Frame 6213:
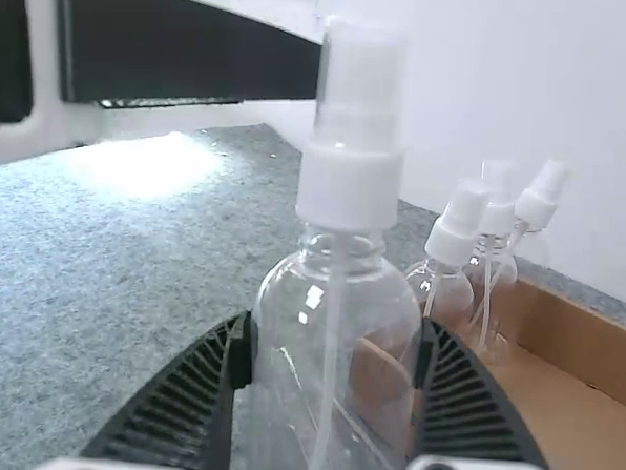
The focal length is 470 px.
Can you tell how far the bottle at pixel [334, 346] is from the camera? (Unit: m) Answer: 0.110 m
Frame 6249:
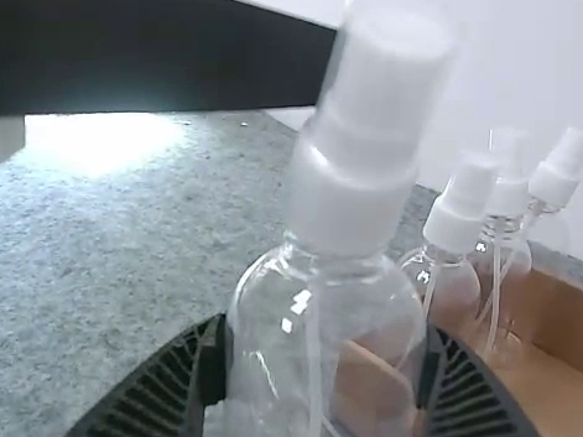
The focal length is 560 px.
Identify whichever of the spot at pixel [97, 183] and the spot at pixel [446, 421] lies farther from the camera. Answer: the spot at pixel [97, 183]
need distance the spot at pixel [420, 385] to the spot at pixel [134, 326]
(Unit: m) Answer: 0.253 m
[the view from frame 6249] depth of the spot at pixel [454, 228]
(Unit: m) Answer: 0.244 m
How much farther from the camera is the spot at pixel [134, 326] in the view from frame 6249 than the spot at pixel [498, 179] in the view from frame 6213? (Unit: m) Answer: 0.067 m
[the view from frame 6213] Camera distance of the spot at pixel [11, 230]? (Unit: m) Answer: 0.411 m
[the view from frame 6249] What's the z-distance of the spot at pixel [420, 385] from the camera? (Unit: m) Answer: 0.118 m
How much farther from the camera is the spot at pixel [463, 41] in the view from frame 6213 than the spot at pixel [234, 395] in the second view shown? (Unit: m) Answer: 0.405 m
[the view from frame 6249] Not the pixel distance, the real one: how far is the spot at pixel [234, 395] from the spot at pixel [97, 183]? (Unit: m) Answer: 0.409 m
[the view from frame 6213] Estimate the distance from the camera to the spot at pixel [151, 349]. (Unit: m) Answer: 0.297 m
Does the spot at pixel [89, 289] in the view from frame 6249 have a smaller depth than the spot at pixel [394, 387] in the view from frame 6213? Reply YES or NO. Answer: NO
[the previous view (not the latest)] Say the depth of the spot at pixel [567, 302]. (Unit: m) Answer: 0.320 m
